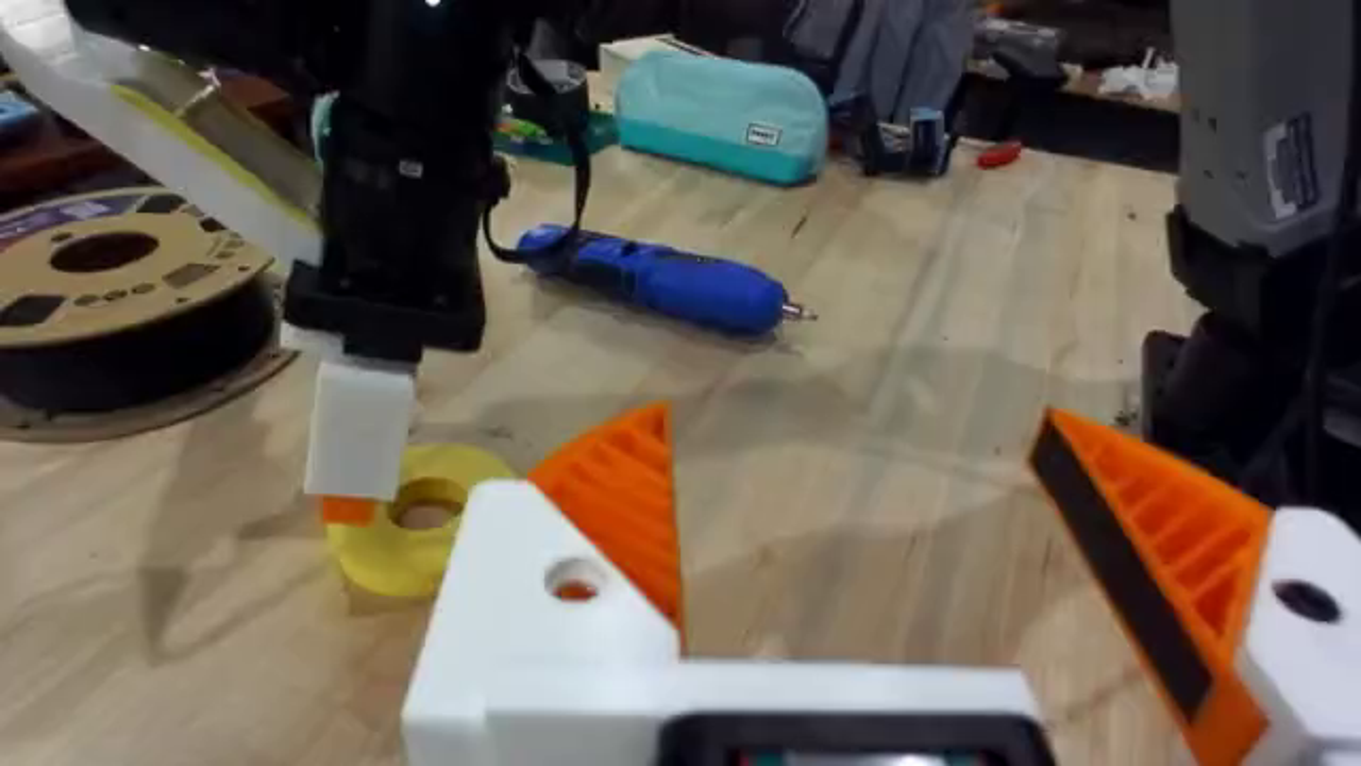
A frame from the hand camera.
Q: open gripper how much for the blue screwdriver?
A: roughly 0.04 m
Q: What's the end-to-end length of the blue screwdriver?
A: About 0.19 m.
